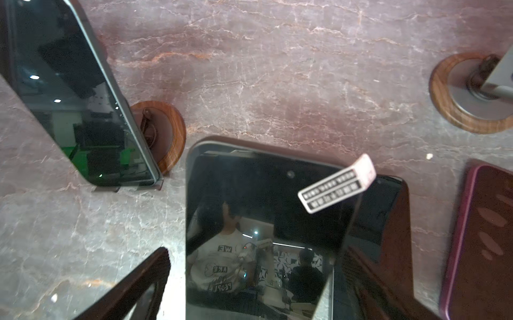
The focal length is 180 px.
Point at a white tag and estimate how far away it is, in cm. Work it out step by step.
Pixel: (348, 182)
Edges: (304, 206), (373, 166)
Size in the image = √((373 − 304)² + (206 − 166)²) = 80 px
True size ≈ 2.9 cm
Distance from the camera = focal length × true size / size in the image = 180 × 2.9 / 80 = 6.5 cm
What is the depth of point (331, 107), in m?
0.215
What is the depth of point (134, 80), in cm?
24.1
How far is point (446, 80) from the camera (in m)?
0.204
